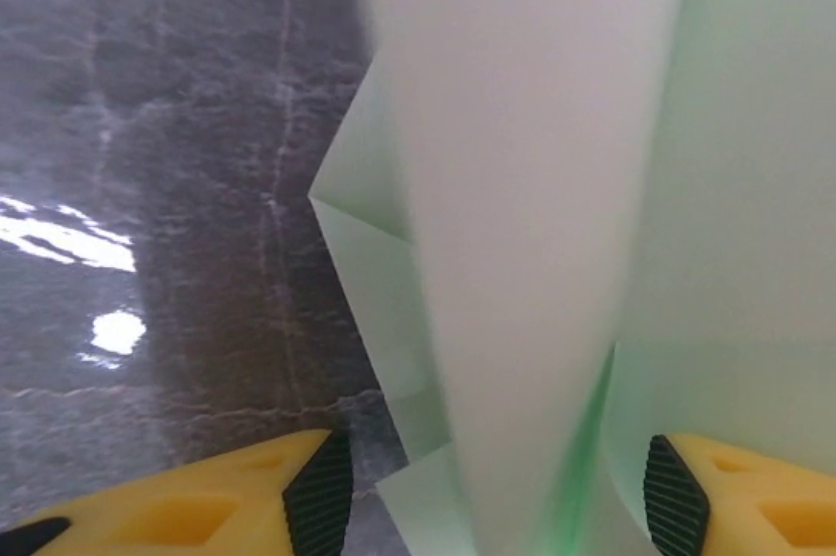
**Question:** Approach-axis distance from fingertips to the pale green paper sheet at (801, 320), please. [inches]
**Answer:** Estimated 0.8 inches.

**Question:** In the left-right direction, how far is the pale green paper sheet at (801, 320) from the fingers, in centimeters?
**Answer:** From here, 5.4 centimeters to the right.

